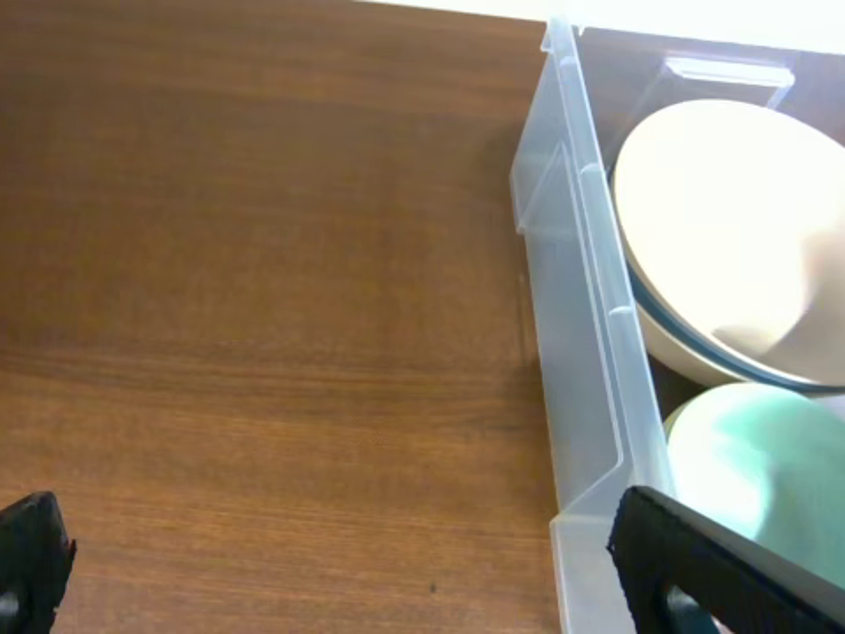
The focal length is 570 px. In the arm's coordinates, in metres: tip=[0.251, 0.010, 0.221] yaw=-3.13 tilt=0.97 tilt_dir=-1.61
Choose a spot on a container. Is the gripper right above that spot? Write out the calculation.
Container: pixel (683, 67)
Spot straight below the gripper: (311, 601)
Offset right in the image ≈ 0.235 m
Offset up in the image ≈ 0.317 m
Image right, in the arm's axes = (cos(yaw), sin(yaw)) = (cos(-3.13), sin(-3.13)) = (-1.000, -0.012)
Image up, in the arm's axes = (-sin(yaw), cos(yaw)) = (0.012, -1.000)
Move = offset right × image right + offset up × image up = 0.235 × (-1.000, -0.012) + 0.317 × (0.012, -1.000) = (-0.231, -0.320) m
New position = tip + move = (0.251, 0.010) + (-0.231, -0.320) = (0.020, -0.310) m
Length of the move = √((-0.231)² + (-0.320)²) = 0.395 m
Lined up (within 0.02 m)? 0.395 ≥ 0.02, so no
